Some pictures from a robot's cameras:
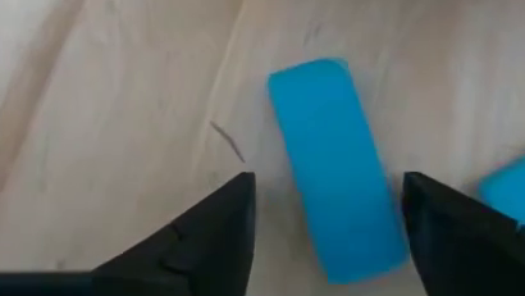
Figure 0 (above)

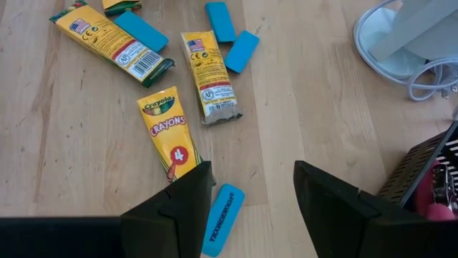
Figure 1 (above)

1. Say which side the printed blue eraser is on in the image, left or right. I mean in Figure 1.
Left
